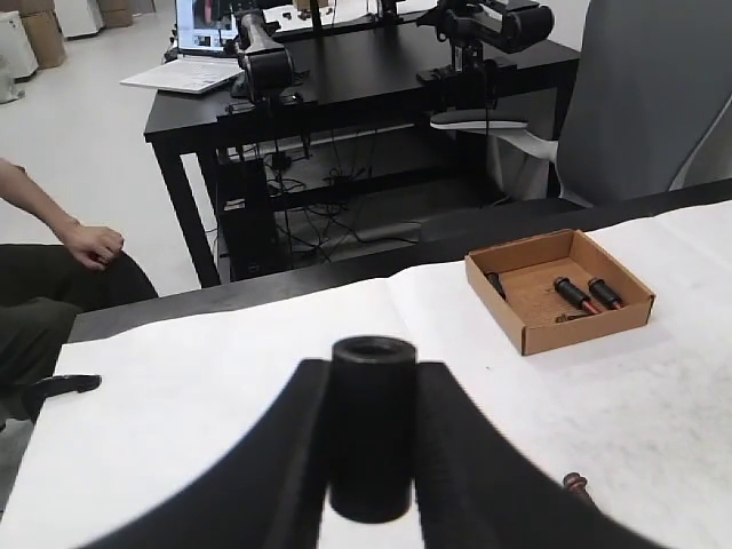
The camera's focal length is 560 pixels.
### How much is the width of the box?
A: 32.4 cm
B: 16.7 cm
B: 16.7 cm

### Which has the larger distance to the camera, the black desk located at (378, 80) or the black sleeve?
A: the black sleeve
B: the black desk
B: the black desk

